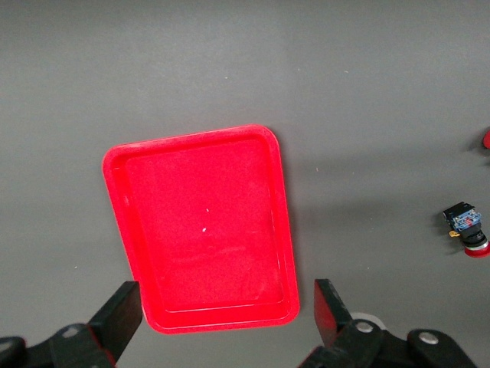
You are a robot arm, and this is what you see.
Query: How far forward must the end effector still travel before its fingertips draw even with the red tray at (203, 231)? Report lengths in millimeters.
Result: The remaining forward travel before the fingers are even with the red tray at (203, 231) is 321 millimeters.
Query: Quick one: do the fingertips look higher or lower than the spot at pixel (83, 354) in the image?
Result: The fingertips are higher in the image.
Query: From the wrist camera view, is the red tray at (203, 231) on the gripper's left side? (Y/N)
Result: Y
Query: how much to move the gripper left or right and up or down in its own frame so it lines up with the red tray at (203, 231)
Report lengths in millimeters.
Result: To line the gripper up with the red tray at (203, 231) in its own frame, it should move 63 millimeters left and 38 millimeters down.
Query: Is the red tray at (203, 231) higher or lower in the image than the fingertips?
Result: In the image, the red tray at (203, 231) appears higher than the fingertips.
